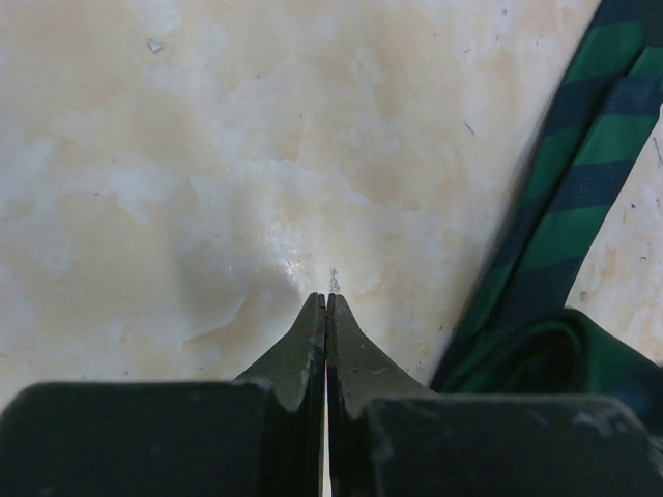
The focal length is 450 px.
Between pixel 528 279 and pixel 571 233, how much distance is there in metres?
0.034

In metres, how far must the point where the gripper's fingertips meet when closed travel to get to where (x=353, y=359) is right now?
0.058

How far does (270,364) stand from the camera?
88mm

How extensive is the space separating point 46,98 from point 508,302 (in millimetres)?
191

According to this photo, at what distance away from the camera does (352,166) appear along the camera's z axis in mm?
169

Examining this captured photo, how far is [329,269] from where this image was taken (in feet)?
0.552

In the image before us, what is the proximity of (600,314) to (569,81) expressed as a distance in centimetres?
12.8

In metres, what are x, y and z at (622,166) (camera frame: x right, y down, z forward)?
(0.149, -0.042, 0.229)

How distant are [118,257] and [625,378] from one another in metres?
0.169

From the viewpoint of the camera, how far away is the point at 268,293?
15.8cm

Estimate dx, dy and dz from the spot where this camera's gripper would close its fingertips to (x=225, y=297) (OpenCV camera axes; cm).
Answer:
(-3.4, -0.3, 0.1)

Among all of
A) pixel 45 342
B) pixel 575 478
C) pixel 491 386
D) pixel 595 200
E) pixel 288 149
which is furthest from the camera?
pixel 595 200

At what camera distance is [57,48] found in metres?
0.122

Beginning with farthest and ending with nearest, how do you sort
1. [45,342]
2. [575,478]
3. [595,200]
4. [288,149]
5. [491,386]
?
[595,200], [491,386], [288,149], [45,342], [575,478]

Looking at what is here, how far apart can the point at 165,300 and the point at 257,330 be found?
33mm

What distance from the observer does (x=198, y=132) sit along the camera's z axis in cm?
14.2

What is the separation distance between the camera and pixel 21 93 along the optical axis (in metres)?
0.119

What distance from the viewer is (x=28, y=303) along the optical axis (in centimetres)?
12.4

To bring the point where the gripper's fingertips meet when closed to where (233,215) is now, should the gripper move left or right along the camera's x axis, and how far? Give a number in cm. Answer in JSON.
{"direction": "left", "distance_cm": 3.1}

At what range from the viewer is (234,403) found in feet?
0.108

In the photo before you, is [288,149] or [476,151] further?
[476,151]

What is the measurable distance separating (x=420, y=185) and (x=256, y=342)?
9.0 cm

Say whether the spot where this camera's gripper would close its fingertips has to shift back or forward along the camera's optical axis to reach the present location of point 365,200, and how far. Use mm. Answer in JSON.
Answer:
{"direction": "forward", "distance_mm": 24}

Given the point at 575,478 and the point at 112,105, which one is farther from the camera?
the point at 112,105

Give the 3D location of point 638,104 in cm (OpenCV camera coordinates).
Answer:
(16.0, -7.5, 23.2)

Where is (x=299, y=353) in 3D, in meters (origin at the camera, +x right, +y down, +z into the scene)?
(-0.007, 0.022, 0.095)

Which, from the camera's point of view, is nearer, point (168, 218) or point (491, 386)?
point (168, 218)
